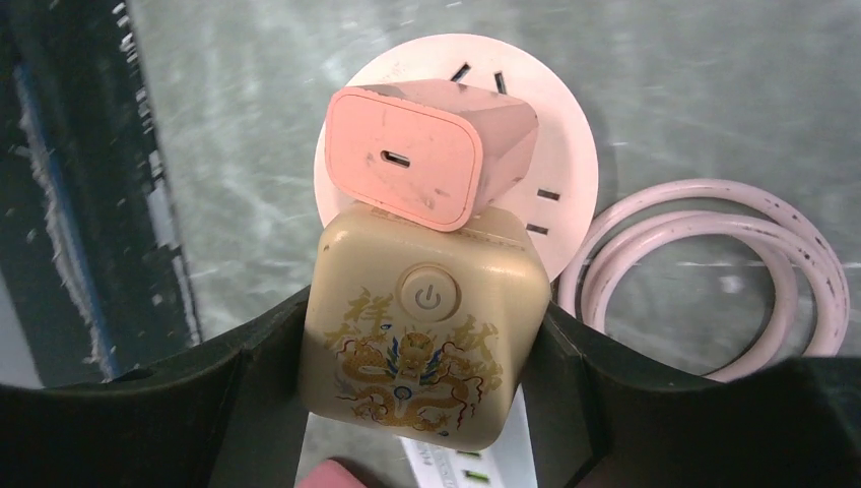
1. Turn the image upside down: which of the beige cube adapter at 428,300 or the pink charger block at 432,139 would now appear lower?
The pink charger block.
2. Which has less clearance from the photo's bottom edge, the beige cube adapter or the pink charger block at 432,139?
The beige cube adapter.
